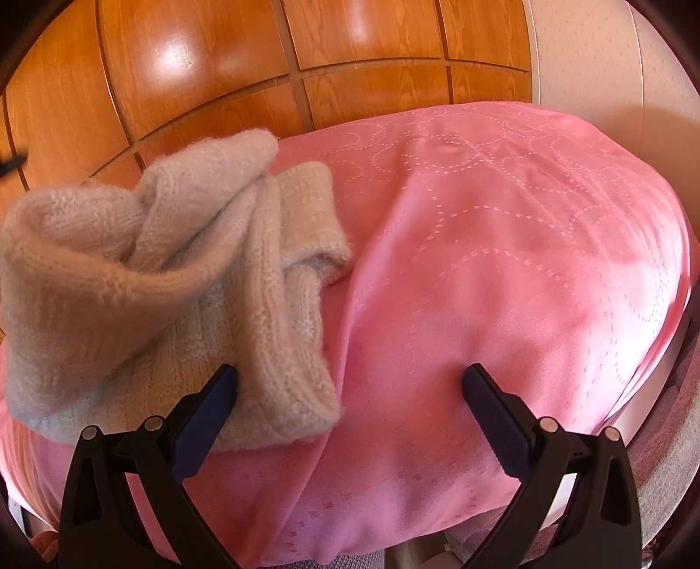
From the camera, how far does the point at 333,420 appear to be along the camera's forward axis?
0.10 m

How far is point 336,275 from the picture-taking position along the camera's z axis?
15.1 cm

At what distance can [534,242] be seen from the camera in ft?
0.50

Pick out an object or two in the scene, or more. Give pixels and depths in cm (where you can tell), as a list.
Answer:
- cream knitted sweater (166, 280)
- pink bedcover (503, 263): 14.2 cm
- glossy wooden panelled wall (263, 66)

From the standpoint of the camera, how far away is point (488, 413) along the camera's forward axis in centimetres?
8.3

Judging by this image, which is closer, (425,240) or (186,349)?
(186,349)

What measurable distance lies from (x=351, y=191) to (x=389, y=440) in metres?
0.20

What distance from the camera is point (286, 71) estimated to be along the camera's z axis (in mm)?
401

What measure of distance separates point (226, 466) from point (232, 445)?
0.01 meters

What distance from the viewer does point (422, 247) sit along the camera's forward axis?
162mm

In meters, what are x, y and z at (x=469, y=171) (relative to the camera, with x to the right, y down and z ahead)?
(0.121, -0.123, 0.229)

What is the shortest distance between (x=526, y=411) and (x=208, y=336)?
0.14 meters

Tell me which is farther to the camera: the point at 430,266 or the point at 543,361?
the point at 430,266

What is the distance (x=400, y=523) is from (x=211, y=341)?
0.12 meters

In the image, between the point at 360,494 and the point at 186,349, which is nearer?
the point at 360,494

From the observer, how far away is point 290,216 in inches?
6.22

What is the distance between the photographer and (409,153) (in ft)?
0.90

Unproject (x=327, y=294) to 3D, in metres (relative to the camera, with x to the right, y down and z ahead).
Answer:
(-0.012, 0.000, 0.150)
